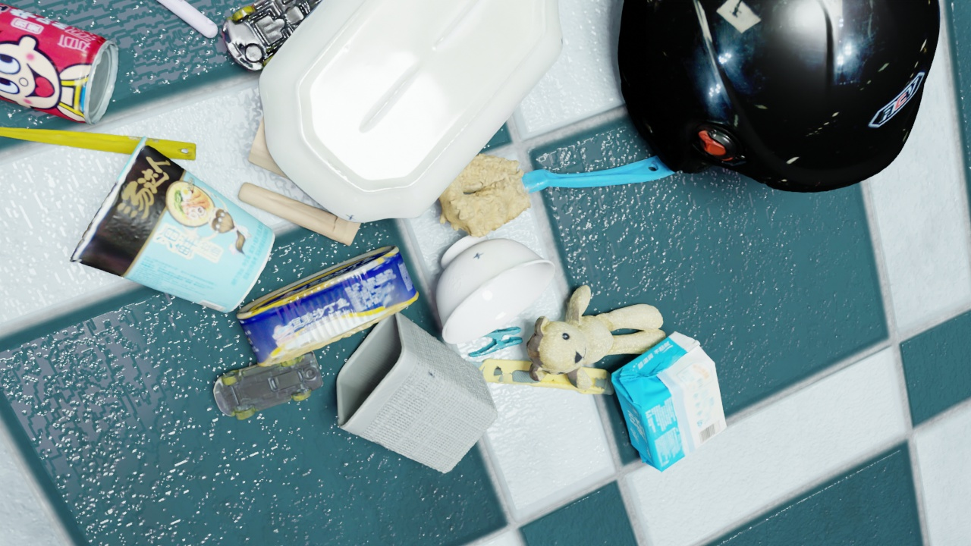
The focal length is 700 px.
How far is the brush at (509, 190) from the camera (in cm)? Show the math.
Edges: (449, 223), (654, 156)
Real size across the view: about 20.0 cm
Size in pixels = sqrt((654 - 449)^2 + (223 - 156)^2) = 216 px
Distance from the camera = focal length * real size / size in pixels = 700 * 20.0 / 216 = 64.8 cm
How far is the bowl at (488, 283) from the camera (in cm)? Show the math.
Edges: (438, 279), (552, 279)
Real size across the view: about 10.2 cm
Size in pixels = 552 - 438 = 114 px
Distance from the camera = focal length * real size / size in pixels = 700 * 10.2 / 114 = 62.6 cm
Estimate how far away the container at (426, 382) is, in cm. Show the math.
Edges: (350, 357), (474, 445)
Real size across the view: about 13.5 cm
Size in pixels = sqrt((474 - 350)^2 + (445 - 357)^2) = 152 px
Distance from the camera = focal length * real size / size in pixels = 700 * 13.5 / 152 = 62.2 cm
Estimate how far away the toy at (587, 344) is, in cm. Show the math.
Edges: (532, 379), (647, 304)
Real size across the view: about 13.4 cm
Size in pixels = sqrt((647 - 532)^2 + (379 - 304)^2) = 137 px
Distance from the camera = focal length * real size / size in pixels = 700 * 13.4 / 137 = 68.5 cm
